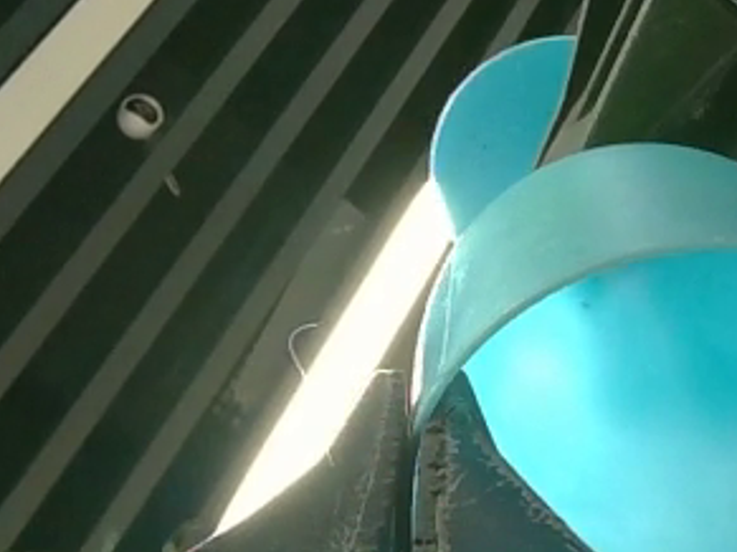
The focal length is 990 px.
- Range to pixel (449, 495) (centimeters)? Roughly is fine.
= 10
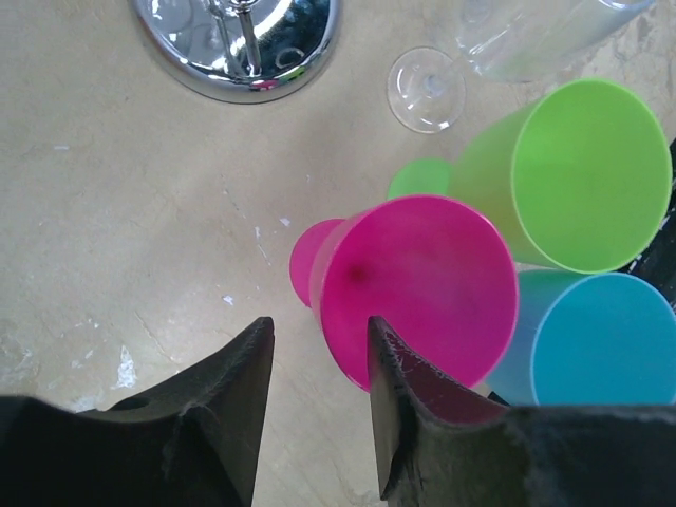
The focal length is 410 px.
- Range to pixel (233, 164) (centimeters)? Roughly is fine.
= 30
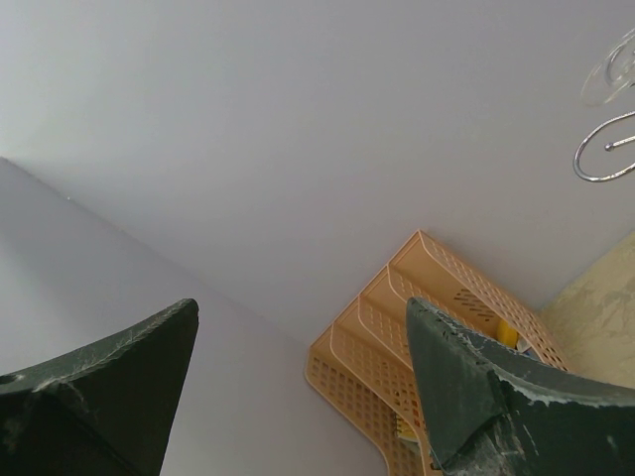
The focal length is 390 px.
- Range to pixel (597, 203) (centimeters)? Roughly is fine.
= 61
